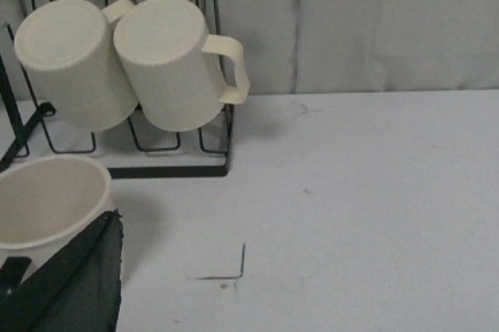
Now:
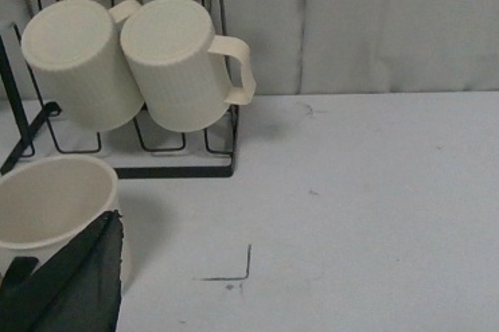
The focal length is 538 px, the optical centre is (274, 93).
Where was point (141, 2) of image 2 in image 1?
[135, 1]
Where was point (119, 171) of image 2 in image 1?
[112, 171]
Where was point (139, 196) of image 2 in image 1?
[133, 196]
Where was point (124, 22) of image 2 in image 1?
[117, 21]
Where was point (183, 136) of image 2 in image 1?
[178, 136]
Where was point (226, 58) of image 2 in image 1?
[220, 57]
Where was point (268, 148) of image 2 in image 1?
[263, 147]
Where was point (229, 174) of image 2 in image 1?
[223, 173]
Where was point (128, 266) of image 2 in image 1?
[124, 266]
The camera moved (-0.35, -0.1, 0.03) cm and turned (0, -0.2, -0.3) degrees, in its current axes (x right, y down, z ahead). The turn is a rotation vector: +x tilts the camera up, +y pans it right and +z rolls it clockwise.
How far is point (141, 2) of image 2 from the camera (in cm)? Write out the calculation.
Match in image 1: (135, 1)
Lens distortion: small
Without the rotation = (135, 1) rotated by (0, 0.2, 0.3) degrees = (137, 0)
Shift in x = 137 - 141 = -4 px, too small to triangulate
Depth by eye: about 49.4 cm
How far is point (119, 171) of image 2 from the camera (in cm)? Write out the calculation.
Match in image 1: (112, 171)
Lens distortion: small
Without the rotation = (112, 171) rotated by (0, 0.2, 0.3) degrees = (114, 170)
Shift in x = 114 - 119 = -5 px, too small to triangulate
Depth by eye: about 51.6 cm
